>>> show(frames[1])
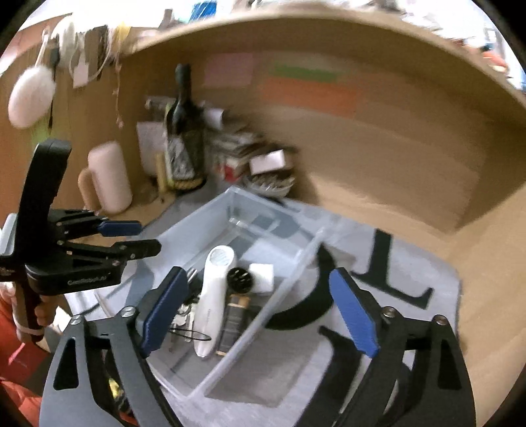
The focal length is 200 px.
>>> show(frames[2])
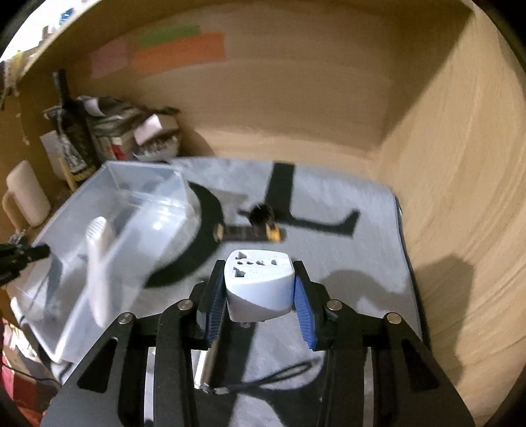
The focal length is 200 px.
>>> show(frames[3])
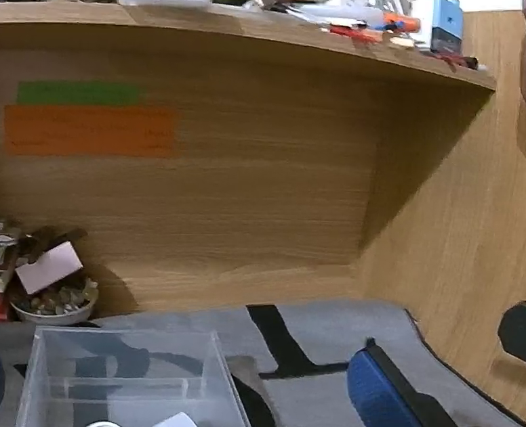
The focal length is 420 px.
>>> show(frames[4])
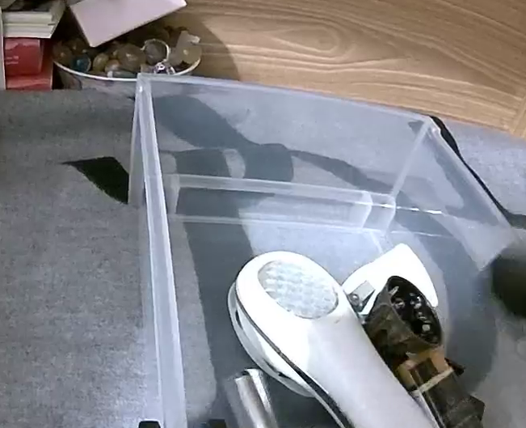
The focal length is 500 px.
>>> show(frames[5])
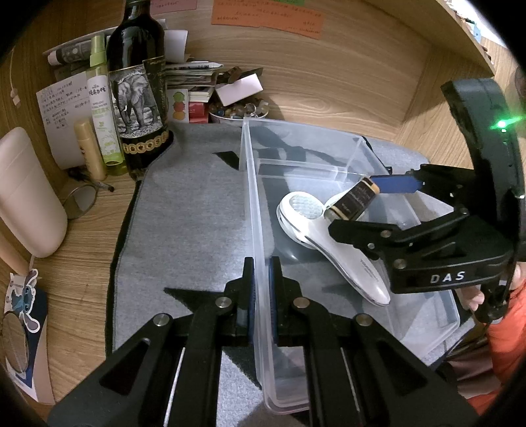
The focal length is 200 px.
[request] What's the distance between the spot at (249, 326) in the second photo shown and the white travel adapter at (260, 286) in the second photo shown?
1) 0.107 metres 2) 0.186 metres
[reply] 1
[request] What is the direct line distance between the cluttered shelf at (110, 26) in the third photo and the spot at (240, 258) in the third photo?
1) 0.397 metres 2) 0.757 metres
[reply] 1
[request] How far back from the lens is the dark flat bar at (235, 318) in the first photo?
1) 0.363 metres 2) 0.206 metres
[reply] 2
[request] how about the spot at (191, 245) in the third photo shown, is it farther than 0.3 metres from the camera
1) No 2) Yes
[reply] 2
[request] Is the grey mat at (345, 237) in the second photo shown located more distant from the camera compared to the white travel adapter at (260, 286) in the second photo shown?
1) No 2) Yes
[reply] 2
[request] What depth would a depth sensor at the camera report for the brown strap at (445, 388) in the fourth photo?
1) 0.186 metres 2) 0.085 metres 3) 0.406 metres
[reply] 1
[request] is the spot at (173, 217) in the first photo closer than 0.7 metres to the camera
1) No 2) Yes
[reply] 2
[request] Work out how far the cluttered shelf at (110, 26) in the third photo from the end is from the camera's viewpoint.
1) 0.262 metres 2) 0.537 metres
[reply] 1
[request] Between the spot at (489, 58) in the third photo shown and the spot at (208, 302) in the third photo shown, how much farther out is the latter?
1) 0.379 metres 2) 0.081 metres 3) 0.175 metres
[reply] 3
